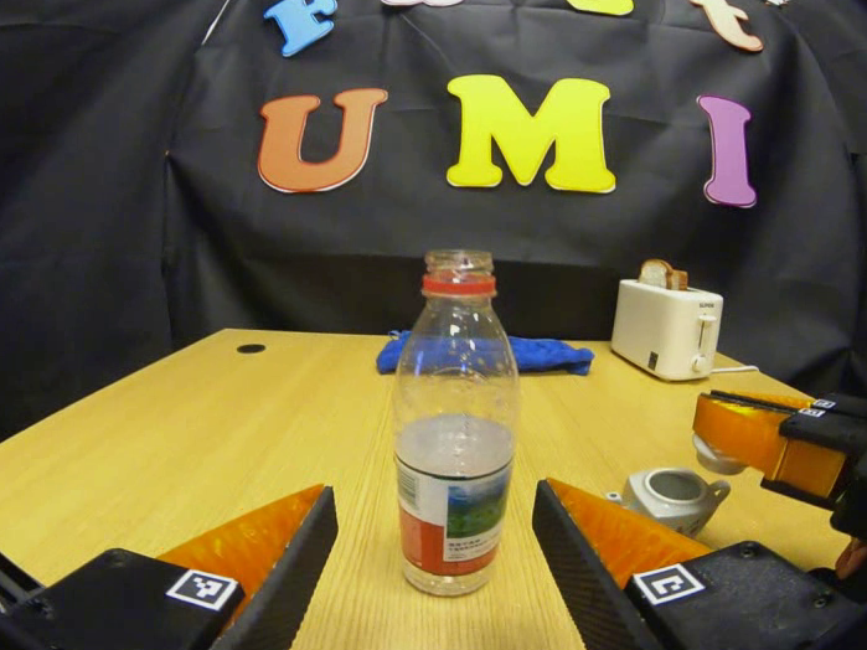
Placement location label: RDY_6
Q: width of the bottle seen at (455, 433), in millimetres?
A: 54 millimeters wide.
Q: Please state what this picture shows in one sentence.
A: The picture shows an open gripper positioned around a clear bottle on a wooden table, with a toaster, a blue cloth and a small white pot nearby.
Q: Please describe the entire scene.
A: A clear bottle, partly filled with liquid and bearing a colourful label, stands on a light wooden table between two gripper fingers. A small white pot and another orange and black gripper are on the right, while a blue cloth and a white toaster holding bread are farther back. Colourful letters are attached to the black fabric behind the table.
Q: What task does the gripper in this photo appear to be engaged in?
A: Grasping a plastic bottle.
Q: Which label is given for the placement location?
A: The placement location label is RDY_6.
